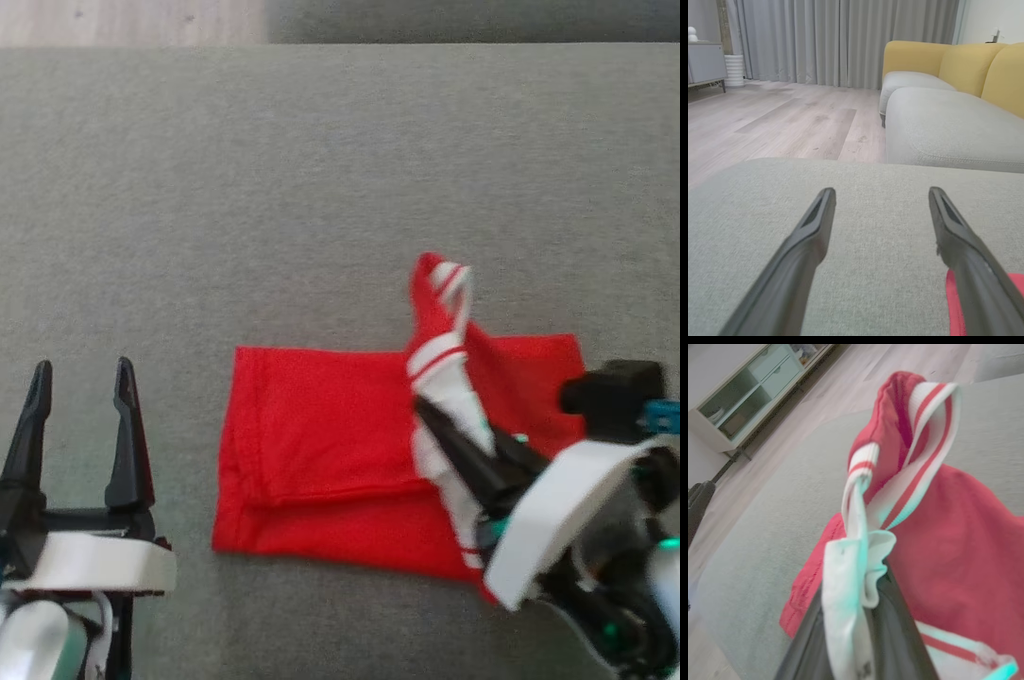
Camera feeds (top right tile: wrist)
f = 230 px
What's the depth of the pale wooden floor at pixel (718, 119) in this frame?
Answer: It's 1.83 meters away.
What's the depth of point (744, 28) in this frame?
Answer: It's 3.38 meters away.
What's the depth of point (792, 107) in this frame?
Answer: It's 2.31 meters away.
What's the depth of point (975, 210) in this frame?
Answer: It's 0.28 meters away.
What's the depth of point (833, 84) in this frame?
Answer: It's 3.62 meters away.
